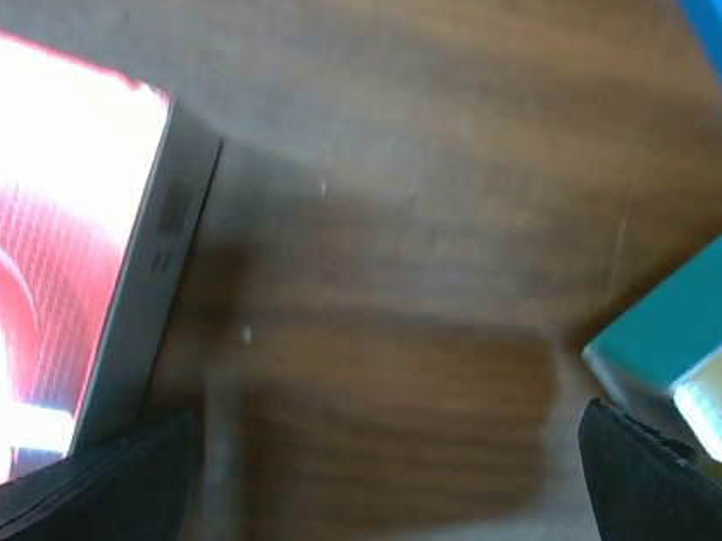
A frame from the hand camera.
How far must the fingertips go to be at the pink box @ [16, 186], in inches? 3.3 inches from the fingertips.
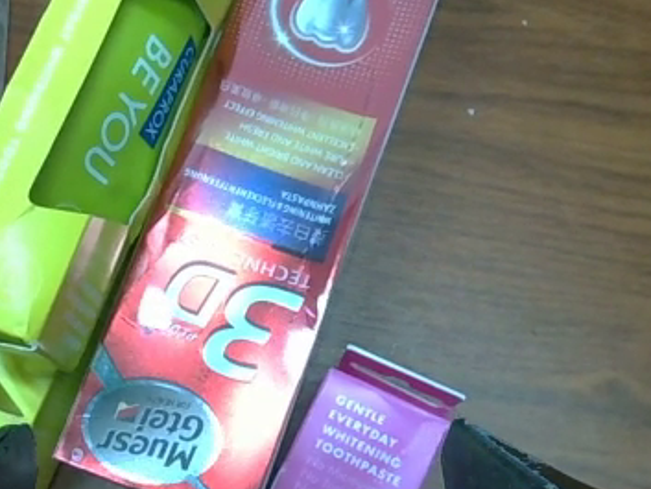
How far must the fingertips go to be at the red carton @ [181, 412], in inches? 1.8 inches from the fingertips.
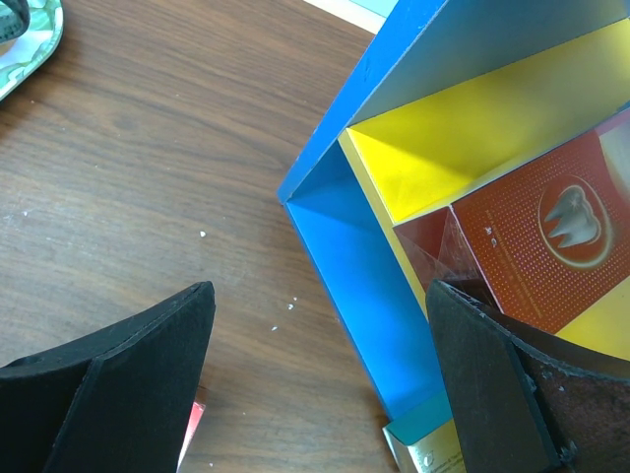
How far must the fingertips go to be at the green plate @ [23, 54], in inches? 10.2 inches from the fingertips.
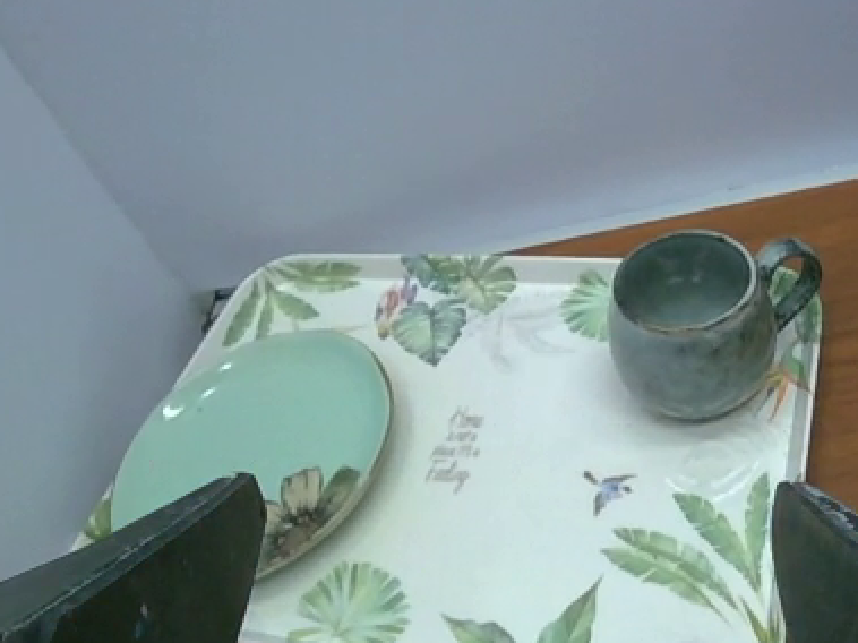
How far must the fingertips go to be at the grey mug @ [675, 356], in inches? 13.1 inches from the fingertips.
